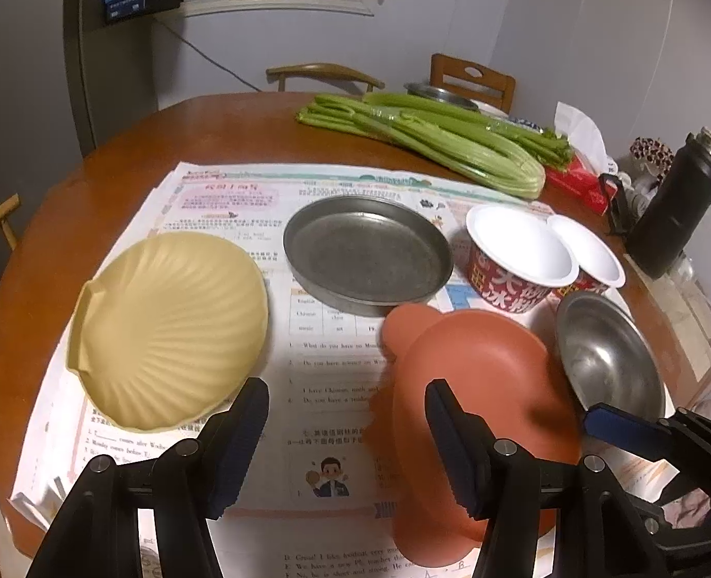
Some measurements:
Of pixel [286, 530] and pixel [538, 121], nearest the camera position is pixel [286, 530].
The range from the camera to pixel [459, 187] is 398 millimeters.
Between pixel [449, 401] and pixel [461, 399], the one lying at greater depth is pixel [461, 399].
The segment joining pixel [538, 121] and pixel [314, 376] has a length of 1365 millimeters.
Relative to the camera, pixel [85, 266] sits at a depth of 215 millimeters.
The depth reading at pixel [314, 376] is 191 millimeters.
